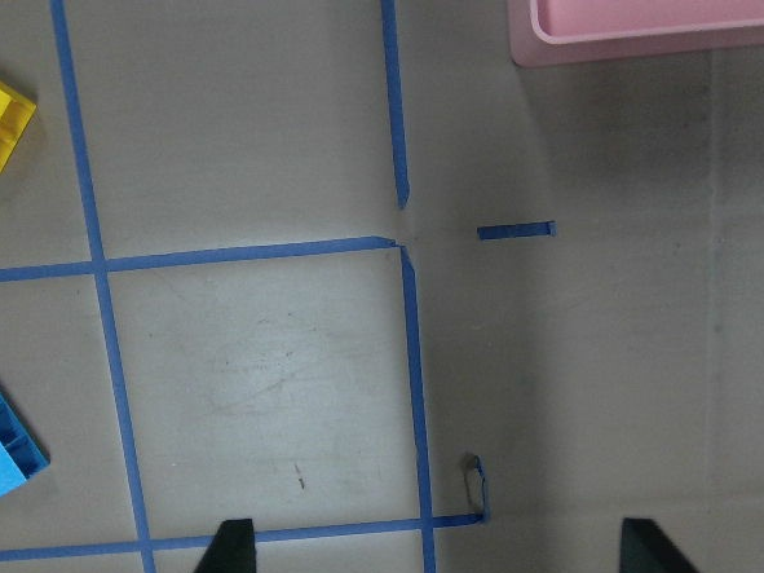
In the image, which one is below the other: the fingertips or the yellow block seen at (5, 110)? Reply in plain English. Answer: In the image, the fingertips are below the yellow block seen at (5, 110).
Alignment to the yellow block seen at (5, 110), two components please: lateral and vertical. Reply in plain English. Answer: Slide 0.288 m to the left and 0.169 m up.
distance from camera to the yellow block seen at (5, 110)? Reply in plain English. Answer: Depth: 0.419 m.
